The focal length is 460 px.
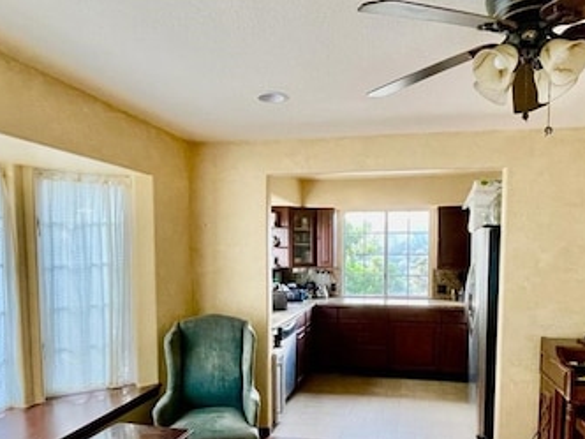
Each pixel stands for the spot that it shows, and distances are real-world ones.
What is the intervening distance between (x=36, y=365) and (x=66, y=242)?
2.51ft

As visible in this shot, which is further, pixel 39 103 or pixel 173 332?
pixel 173 332

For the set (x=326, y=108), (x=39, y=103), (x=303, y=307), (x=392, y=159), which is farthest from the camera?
(x=303, y=307)

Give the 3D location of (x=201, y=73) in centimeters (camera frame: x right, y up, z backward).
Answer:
(-41, 67, -234)

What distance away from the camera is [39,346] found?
281 centimetres

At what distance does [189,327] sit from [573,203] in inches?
111

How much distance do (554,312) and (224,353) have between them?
2.35 metres

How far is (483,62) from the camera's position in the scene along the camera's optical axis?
143 cm

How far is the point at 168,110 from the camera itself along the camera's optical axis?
9.77ft

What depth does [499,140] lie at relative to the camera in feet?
10.6

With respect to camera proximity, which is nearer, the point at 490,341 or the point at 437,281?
the point at 490,341

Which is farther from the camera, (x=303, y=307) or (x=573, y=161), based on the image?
(x=303, y=307)

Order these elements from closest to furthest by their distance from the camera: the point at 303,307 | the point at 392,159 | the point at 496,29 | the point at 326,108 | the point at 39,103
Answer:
1. the point at 496,29
2. the point at 39,103
3. the point at 326,108
4. the point at 392,159
5. the point at 303,307

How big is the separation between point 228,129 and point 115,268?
4.05 ft

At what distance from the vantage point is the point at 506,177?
3.20 m

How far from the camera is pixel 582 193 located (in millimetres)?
3043

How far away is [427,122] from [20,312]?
109 inches

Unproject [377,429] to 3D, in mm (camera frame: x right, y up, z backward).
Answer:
(726, -1770, -3590)

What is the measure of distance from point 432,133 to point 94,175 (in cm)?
232

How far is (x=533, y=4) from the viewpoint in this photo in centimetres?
138

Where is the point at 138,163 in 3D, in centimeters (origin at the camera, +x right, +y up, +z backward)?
(-97, 33, -313)

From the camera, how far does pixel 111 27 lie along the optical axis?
74.6 inches

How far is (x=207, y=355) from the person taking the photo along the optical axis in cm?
317
